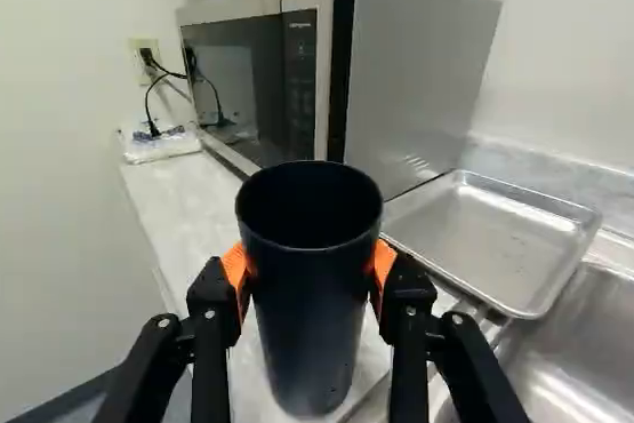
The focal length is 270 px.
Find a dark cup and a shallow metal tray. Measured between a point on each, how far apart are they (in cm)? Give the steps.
Dark cup: pixel (309, 215), depth: about 19.0 cm
Shallow metal tray: pixel (506, 241), depth: about 39.9 cm
Gap across the image: about 29.7 cm
Depth gap = 39.9 - 19.0 = 20.9 cm
Total distance = sqrt(gap across the image^2 + depth gap^2) = sqrt(29.7^2 + 20.9^2) = 36.3 cm
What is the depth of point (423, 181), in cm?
50.1
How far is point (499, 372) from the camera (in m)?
0.10
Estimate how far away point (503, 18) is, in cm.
48.5
